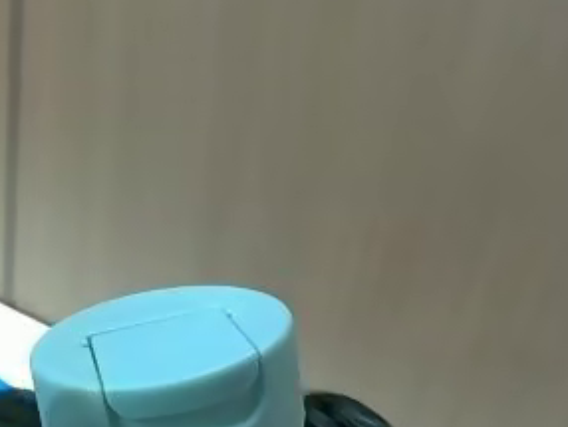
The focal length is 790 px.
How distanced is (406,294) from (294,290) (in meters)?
0.079

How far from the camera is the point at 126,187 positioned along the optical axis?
60.0cm

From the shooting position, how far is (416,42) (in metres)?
0.480

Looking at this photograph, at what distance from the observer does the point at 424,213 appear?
501 mm

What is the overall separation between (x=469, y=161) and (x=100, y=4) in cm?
28.5

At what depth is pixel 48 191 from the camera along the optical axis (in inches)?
25.14

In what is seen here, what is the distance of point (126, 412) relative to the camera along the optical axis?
0.111m

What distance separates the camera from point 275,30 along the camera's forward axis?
1.700 ft

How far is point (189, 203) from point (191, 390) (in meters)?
0.470

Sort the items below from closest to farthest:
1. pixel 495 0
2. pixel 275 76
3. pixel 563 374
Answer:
pixel 495 0, pixel 563 374, pixel 275 76

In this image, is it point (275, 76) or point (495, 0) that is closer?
point (495, 0)

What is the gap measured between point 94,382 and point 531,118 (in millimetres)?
393

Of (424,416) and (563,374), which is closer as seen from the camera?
(563,374)

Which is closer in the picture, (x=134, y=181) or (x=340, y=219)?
(x=340, y=219)

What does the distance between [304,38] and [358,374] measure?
0.228m

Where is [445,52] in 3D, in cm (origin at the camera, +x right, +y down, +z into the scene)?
(9.0, -9.0, 47.4)

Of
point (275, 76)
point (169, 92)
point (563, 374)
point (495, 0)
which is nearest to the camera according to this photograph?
point (495, 0)

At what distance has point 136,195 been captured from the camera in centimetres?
59.9

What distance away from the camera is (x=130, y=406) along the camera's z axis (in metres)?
0.111

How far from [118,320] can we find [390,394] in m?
0.432

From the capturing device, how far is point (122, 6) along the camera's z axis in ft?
1.852

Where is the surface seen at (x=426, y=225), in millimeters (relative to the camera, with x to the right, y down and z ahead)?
(86, 9, 503)

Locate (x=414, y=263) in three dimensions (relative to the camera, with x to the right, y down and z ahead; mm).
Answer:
(81, 33, 511)
